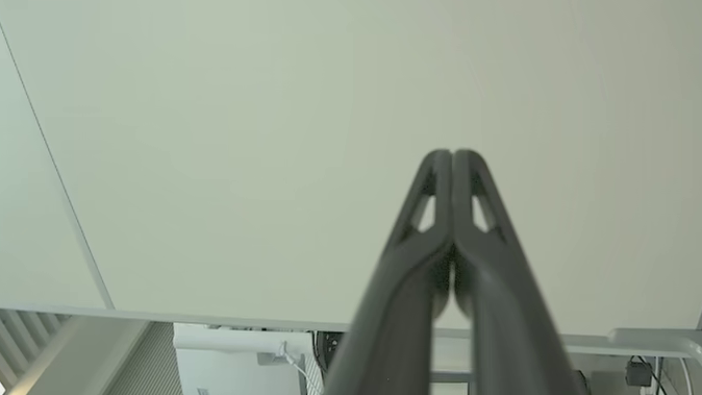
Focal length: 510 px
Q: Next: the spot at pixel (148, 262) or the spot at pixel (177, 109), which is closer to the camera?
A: Pretty sure it's the spot at pixel (177, 109).
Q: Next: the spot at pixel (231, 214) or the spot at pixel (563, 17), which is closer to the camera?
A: Pretty sure it's the spot at pixel (563, 17).
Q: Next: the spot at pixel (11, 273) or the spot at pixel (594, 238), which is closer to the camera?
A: Pretty sure it's the spot at pixel (594, 238).
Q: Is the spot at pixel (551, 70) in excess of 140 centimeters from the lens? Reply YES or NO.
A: NO.
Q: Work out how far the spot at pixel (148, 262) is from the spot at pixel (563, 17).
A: It's about 86.3 centimeters.
